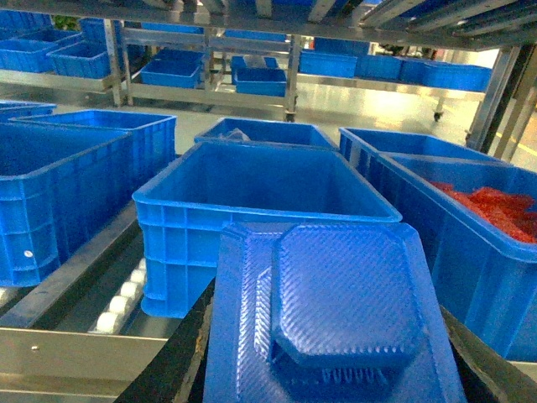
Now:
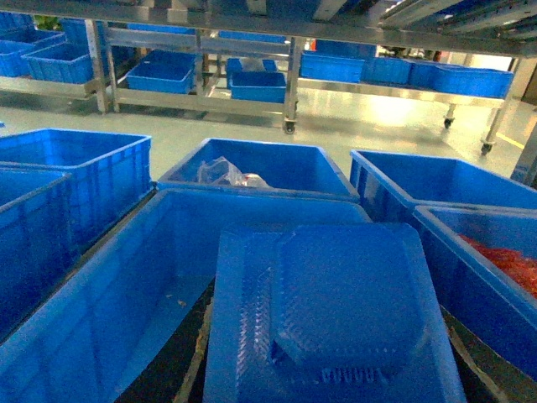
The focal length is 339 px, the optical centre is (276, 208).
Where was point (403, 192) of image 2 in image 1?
[373, 149]
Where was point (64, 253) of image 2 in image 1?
[125, 191]
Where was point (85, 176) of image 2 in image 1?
[137, 138]
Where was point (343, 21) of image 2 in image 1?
[331, 22]
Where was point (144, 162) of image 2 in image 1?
[171, 136]
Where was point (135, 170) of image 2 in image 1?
[166, 142]
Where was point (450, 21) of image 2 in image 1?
[415, 21]
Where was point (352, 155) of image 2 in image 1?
[341, 131]
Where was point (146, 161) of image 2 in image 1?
[172, 136]
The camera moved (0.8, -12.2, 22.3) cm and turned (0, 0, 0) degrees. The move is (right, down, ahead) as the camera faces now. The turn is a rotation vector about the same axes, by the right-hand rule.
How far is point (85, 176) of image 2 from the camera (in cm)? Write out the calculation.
Match in image 1: (137, 138)
Lens distortion: small
With the camera's turn undone = (137, 138) rotated by (0, 0, 0) degrees = (137, 138)
Disparity in x = 137 − 85 = 52 px
Pixels from centre = 137 − 276 = -139 px
Depth = (focal length × move right − pixels from centre × move ahead) ÷ disparity = (339 × 0.8 − (-139) × 22.3) ÷ 52 = (271.2 − (-3099.7)) ÷ 52 = 3370.9 ÷ 52 = 64.8 cm
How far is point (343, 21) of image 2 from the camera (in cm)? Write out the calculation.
Match in image 1: (331, 22)
Lens distortion: small
With the camera's turn undone = (331, 22) rotated by (0, 0, 0) degrees = (331, 22)
Disparity in x = 331 − 343 = -12 px
Pixels from centre = 331 − 276 = 55 px
Depth = (focal length × move right − pixels from centre × move ahead) ÷ disparity = (339 × 0.8 − 55 × 22.3) ÷ (-12) = (271.2 − 1226.5) ÷ (-12) = -955.3 ÷ (-12) = 79.6 cm
